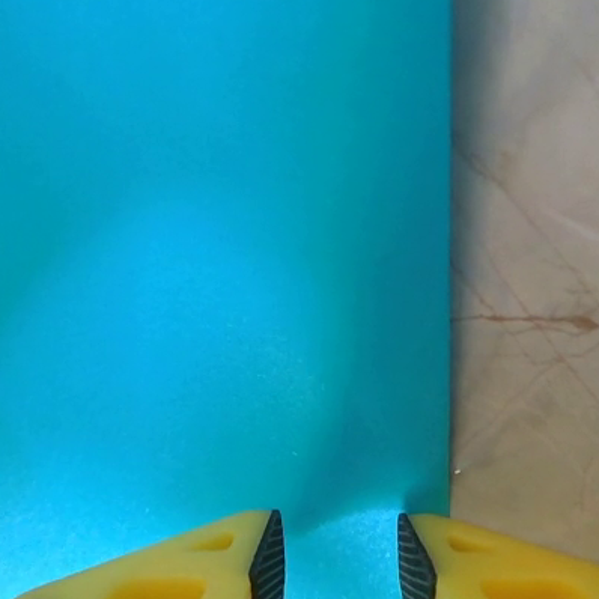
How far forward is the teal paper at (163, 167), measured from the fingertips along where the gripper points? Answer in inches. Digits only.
0.3
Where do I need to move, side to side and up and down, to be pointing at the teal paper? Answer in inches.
0.9 left, then 2.2 up
